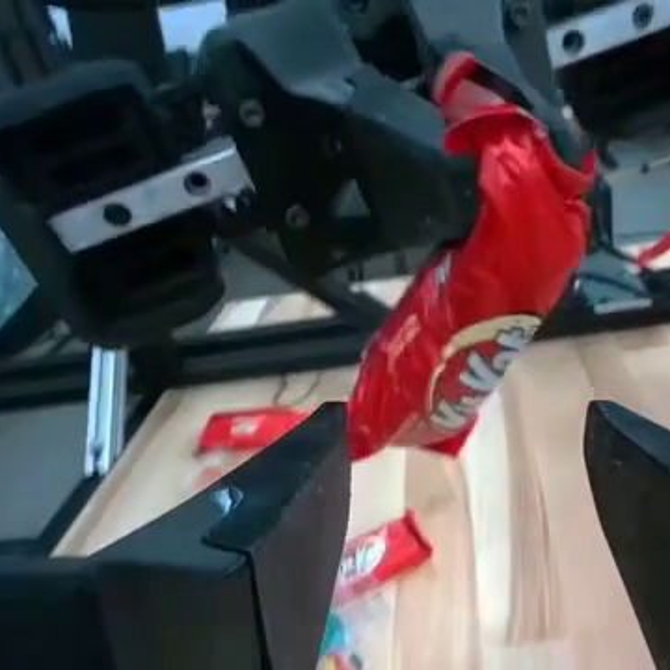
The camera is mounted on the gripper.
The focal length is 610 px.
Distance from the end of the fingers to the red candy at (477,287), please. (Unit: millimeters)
31 millimeters.
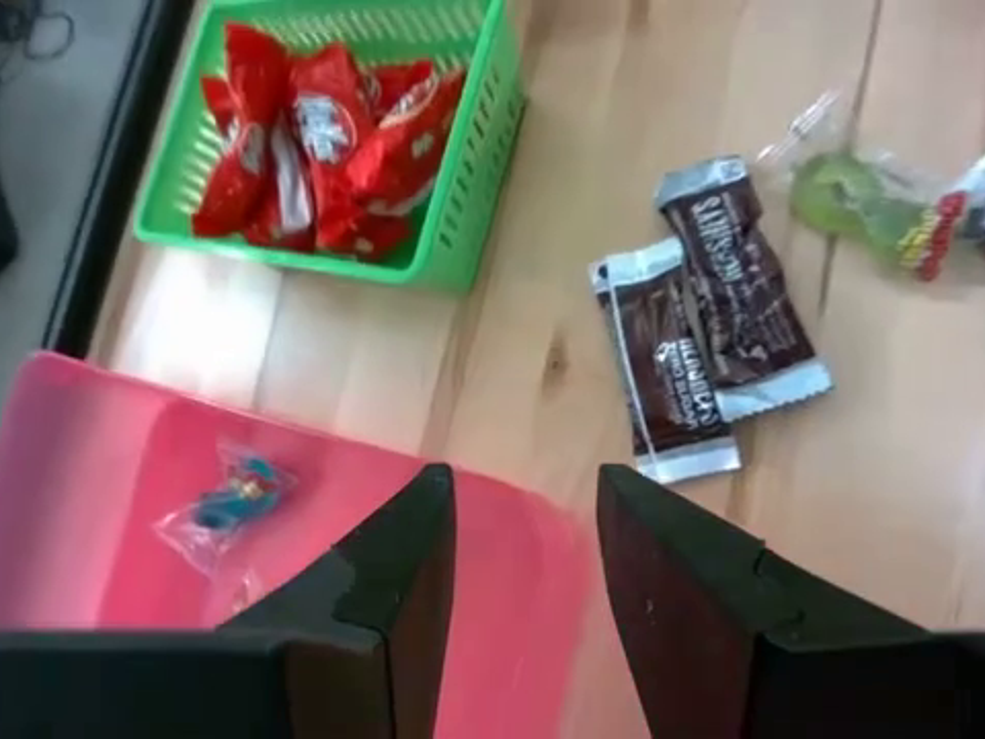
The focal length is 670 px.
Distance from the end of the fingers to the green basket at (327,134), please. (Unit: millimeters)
202 millimeters.
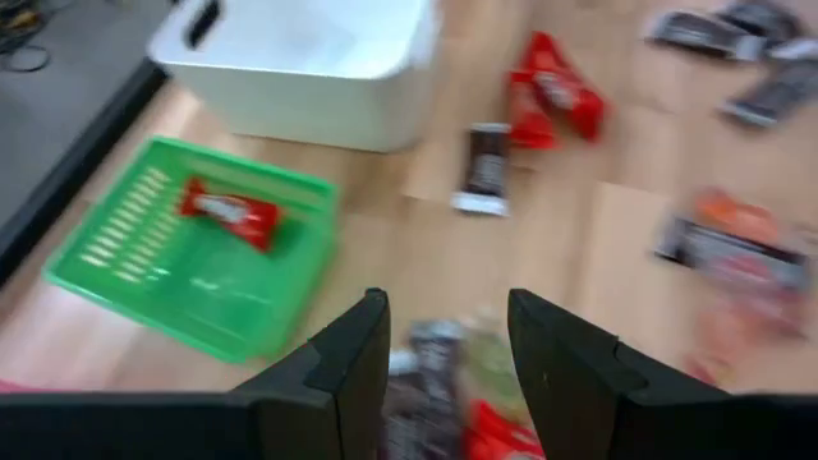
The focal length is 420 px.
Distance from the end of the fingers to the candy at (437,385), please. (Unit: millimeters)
135 millimeters.
